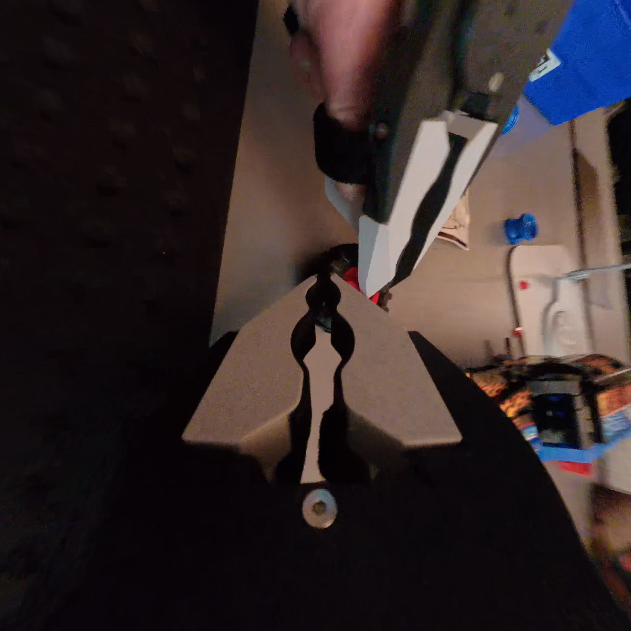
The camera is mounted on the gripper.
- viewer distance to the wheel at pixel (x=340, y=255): 176 millimeters
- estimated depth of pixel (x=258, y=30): 178 millimeters
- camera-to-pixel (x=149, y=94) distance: 128 millimeters
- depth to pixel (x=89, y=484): 110 millimeters
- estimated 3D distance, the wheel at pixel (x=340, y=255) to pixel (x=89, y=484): 152 millimeters
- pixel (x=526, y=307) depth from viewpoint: 317 millimeters
